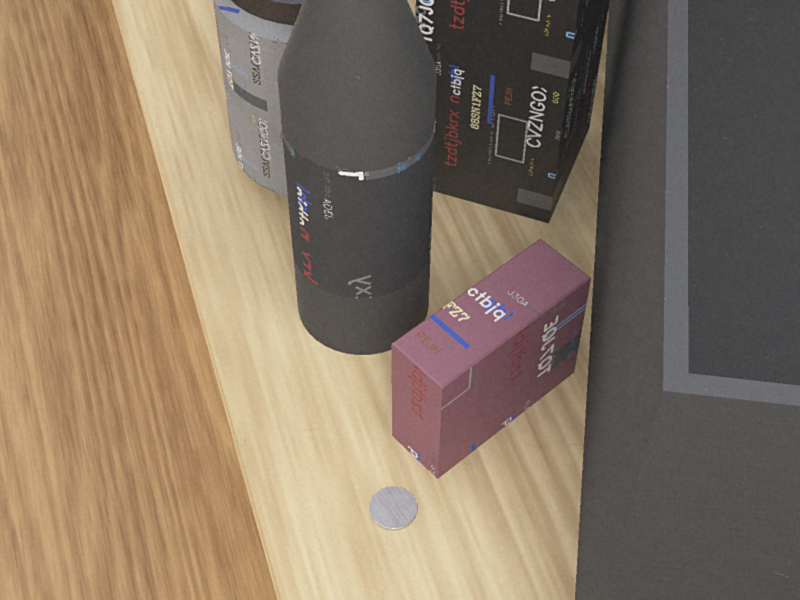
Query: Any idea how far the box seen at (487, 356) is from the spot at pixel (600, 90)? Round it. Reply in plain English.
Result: Close to 0.24 metres.
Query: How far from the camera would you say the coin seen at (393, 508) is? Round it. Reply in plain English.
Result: It's roughly 0.54 metres from the lens.
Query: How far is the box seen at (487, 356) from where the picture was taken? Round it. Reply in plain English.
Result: I'd estimate 0.51 metres.
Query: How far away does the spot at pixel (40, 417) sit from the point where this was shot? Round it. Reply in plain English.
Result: I'd estimate 1.37 metres.
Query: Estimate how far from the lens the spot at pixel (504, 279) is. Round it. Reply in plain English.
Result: The camera is 0.53 metres from the spot at pixel (504, 279).
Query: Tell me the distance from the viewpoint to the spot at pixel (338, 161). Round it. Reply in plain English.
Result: Its depth is about 0.49 metres.
